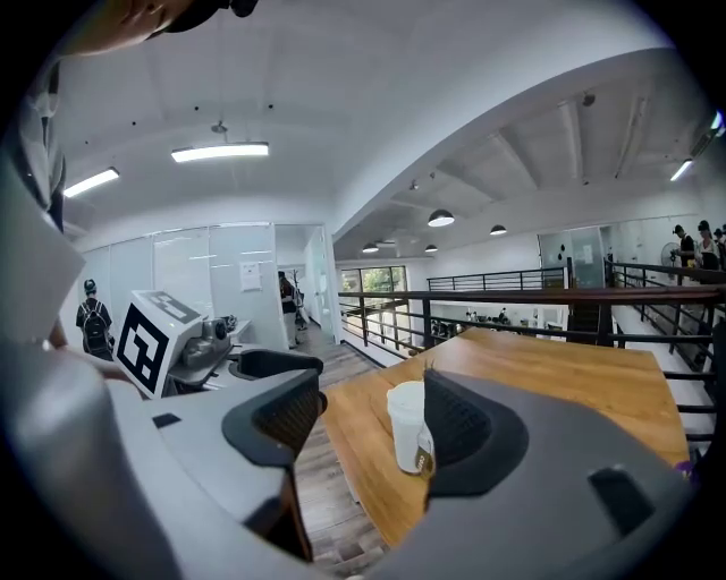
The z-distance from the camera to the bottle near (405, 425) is 0.21 metres.
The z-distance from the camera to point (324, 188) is 2.96 metres.
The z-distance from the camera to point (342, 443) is 0.33 metres.
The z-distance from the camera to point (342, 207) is 2.66 metres.
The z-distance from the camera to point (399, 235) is 5.34 metres.
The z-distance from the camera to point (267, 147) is 1.43 metres.
